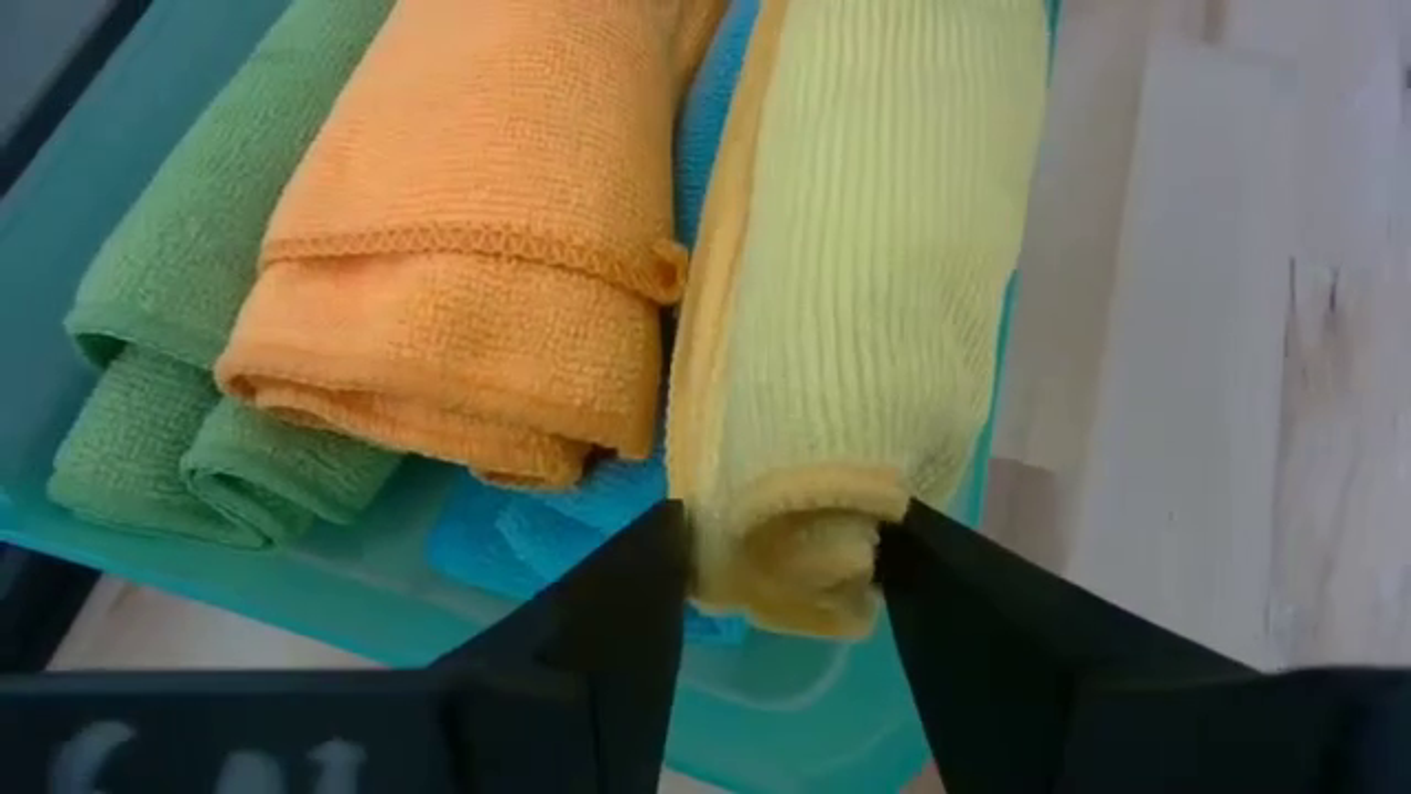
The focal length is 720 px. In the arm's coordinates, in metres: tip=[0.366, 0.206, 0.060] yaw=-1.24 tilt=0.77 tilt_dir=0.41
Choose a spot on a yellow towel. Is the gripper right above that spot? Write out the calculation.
Yellow towel: at (849, 331)
Where the gripper would land: (777, 528)
Offset right in the image ~ 0.011 m
Offset up in the image ~ 0.023 m
Image right, in the arm's axes = (cos(yaw), sin(yaw)) = (cos(-1.24), sin(-1.24)) = (0.325, -0.946)
Image up, in the arm's axes = (-sin(yaw), cos(yaw)) = (0.946, 0.325)
Move = offset right * image right + offset up * image up = 0.011 * (0.325, -0.946) + 0.023 * (0.946, 0.325) = (0.025, -0.003) m
Goal = tip + move = (0.366, 0.206) + (0.025, -0.003) = (0.391, 0.203) m
Distance to move = sqrt(0.025**2 + (-0.003)**2) = 0.025 m
Lined up (within 0.02 m)? 0.025 >= 0.02, so no
